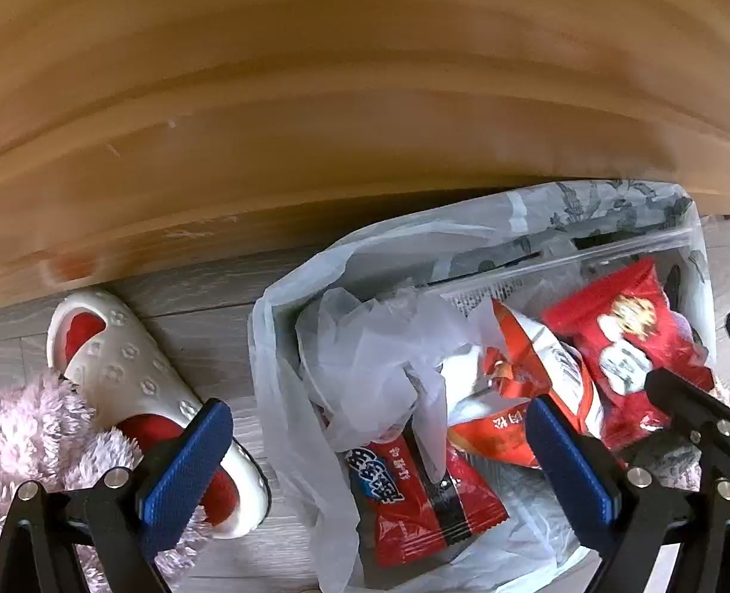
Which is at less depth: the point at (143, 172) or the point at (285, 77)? The point at (285, 77)
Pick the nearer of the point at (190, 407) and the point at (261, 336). The point at (261, 336)
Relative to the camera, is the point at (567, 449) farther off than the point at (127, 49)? Yes
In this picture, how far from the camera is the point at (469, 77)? Roughly 7.0 cm
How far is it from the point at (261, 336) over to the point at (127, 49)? Roughly 9.6 cm
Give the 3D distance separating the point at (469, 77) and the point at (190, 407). Roughly 29.7 cm
